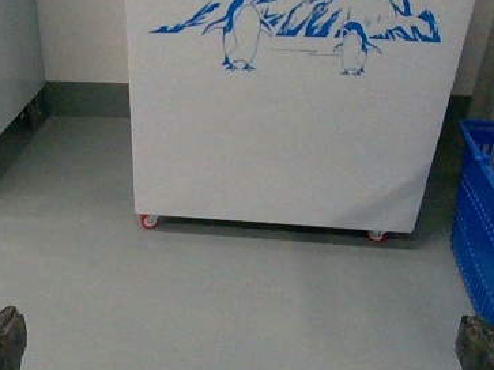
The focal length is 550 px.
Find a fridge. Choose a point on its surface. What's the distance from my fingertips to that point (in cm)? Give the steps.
Where the fingertips would meet: pixel (239, 331), depth ~ 10.2 cm
Fridge: pixel (298, 12), depth ~ 78.6 cm
Forward = object depth - fingertip depth = 78.6 - 10.2 = 68.4 cm
Right of the fingertips ~ 14.7 cm
Down from the fingertips ~ -31.8 cm
Straight-line distance = sqrt(forward**2 + right**2 + down**2) = sqrt(68.4**2 + 14.7**2 + (-31.8)**2) = 76.8 cm
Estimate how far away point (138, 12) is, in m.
0.81
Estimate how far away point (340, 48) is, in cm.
80.7
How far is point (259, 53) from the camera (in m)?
0.82
